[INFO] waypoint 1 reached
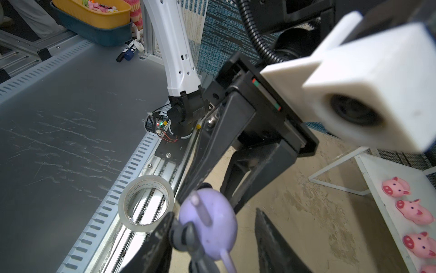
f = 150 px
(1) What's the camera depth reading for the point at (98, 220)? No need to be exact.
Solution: 30 centimeters
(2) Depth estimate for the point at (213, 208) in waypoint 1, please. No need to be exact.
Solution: 8 centimeters
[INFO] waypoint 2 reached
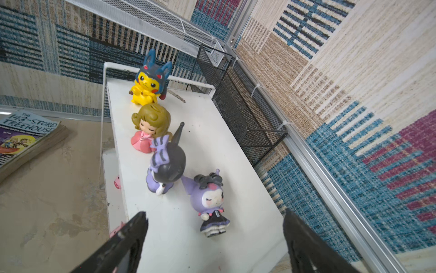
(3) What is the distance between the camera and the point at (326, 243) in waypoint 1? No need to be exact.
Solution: 39 centimeters
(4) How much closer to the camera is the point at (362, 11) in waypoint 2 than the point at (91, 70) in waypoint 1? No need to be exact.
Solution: 22 centimeters
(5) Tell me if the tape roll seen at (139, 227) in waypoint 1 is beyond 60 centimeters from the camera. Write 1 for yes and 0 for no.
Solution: 0
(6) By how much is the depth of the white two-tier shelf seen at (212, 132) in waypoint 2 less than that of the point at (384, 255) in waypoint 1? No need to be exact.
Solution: 14 centimeters
